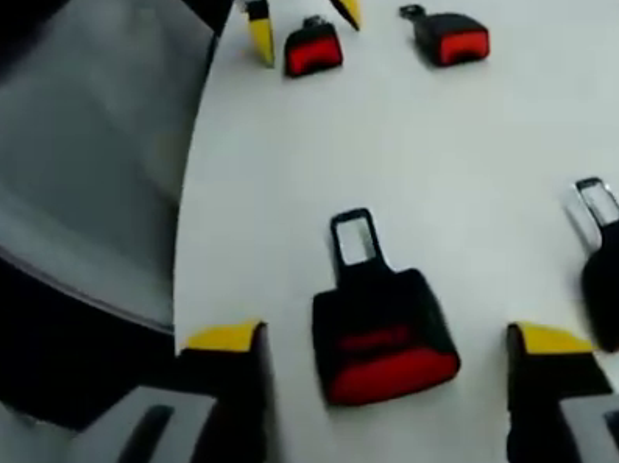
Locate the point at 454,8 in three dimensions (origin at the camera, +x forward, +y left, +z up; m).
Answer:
(0.286, -0.158, 0.254)

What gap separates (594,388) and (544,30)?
34.3 cm

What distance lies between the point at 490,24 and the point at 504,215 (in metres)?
0.25

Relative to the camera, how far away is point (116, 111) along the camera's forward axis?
22.4 centimetres

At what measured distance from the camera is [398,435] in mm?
109

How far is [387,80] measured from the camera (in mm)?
231

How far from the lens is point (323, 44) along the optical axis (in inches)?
9.58

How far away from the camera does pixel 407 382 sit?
0.10m

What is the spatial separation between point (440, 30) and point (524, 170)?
134mm

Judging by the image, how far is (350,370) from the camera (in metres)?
0.10

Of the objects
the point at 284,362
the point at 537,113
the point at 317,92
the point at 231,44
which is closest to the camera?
the point at 284,362

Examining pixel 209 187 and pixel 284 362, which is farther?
pixel 209 187

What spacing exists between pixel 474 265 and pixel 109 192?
223 mm

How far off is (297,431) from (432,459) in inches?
2.17

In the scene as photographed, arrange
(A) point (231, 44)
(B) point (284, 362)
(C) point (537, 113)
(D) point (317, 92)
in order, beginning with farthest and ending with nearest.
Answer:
(A) point (231, 44) > (D) point (317, 92) > (C) point (537, 113) > (B) point (284, 362)

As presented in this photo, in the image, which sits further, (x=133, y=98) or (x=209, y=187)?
(x=133, y=98)

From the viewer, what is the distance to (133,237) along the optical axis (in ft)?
0.65

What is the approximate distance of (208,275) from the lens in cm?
17.9

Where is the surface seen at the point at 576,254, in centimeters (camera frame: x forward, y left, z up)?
(11.8, -12.3, -1.6)

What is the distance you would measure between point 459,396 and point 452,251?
0.221ft

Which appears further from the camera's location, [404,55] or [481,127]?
[404,55]

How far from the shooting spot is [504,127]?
6.78 inches

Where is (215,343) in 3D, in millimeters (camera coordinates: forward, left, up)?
(102, 32, -37)
